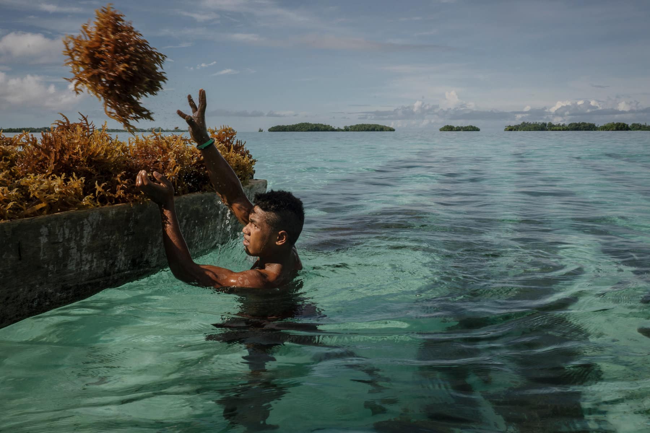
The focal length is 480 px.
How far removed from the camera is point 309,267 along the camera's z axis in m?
6.05

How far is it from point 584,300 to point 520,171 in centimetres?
1544

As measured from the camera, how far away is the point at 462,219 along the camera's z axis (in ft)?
31.2

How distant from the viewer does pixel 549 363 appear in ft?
11.8

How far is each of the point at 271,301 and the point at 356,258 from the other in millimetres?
2457

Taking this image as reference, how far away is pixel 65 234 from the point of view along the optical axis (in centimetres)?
398

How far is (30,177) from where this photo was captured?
4.00 metres

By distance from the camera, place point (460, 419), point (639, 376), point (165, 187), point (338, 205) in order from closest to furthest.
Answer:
point (460, 419) < point (639, 376) < point (165, 187) < point (338, 205)

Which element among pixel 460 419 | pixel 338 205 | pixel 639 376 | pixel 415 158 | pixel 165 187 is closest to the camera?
pixel 460 419

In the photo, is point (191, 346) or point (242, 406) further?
point (191, 346)

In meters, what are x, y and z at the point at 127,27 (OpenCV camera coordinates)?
(-1.63, -1.57, 4.00)

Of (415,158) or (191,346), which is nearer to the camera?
(191,346)

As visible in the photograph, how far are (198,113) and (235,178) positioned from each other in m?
0.89

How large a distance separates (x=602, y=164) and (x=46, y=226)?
23.5 m

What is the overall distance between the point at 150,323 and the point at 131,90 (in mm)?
2042

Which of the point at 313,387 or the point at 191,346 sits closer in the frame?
the point at 313,387

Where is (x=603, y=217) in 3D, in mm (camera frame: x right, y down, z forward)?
(5574, 18, 9688)

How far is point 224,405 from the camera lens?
9.96 feet

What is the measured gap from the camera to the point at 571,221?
30.5 ft

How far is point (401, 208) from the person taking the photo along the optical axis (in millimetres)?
10656

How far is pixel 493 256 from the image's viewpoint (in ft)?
22.0

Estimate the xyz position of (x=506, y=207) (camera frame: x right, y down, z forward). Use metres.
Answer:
(4.13, -0.21, 10.98)

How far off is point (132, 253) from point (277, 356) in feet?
6.33
